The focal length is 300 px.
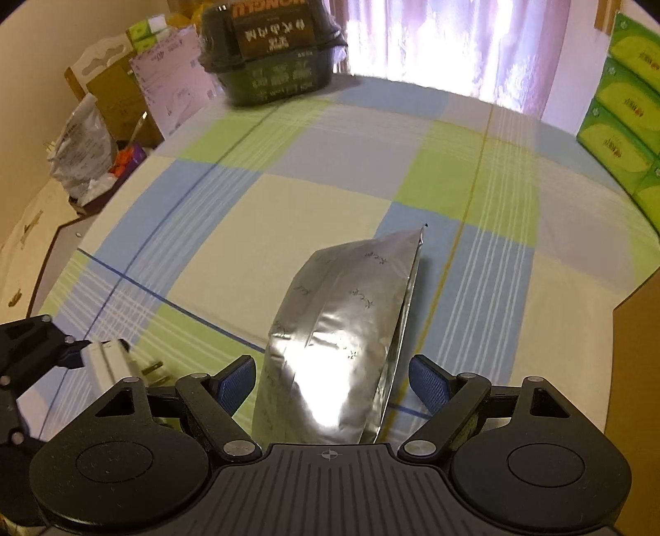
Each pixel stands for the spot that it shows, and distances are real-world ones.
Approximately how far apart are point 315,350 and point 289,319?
0.03 metres

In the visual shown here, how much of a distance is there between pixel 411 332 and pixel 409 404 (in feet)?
0.17

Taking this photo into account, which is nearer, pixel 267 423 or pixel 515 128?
pixel 267 423

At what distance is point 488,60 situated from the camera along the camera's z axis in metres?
0.87

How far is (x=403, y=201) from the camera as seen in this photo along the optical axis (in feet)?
0.93

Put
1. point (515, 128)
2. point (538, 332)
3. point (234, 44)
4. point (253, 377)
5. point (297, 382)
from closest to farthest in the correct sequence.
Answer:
point (253, 377) → point (297, 382) → point (538, 332) → point (234, 44) → point (515, 128)

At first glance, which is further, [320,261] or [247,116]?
[247,116]

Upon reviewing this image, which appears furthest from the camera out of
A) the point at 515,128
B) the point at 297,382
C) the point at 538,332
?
the point at 515,128

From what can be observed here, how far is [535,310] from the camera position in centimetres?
21.5

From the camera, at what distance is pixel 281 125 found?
1.209ft

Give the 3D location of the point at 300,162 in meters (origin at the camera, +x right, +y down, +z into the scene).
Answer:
(-0.031, -0.137, 0.324)

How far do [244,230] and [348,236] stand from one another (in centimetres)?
9.9

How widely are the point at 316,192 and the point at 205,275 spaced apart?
13.4cm

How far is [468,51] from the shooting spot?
88.0 cm

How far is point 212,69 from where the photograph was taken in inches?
13.13

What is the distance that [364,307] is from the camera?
17.5 centimetres

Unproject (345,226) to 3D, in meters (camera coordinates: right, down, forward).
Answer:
(0.015, -0.052, 0.273)

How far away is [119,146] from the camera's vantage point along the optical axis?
0.84m

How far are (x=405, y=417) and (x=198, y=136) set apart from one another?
433 millimetres

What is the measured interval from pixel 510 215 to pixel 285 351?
0.822ft

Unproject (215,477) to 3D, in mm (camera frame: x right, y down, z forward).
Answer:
(-21, 36, 46)

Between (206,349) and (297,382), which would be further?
(206,349)

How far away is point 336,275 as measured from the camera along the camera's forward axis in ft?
0.63
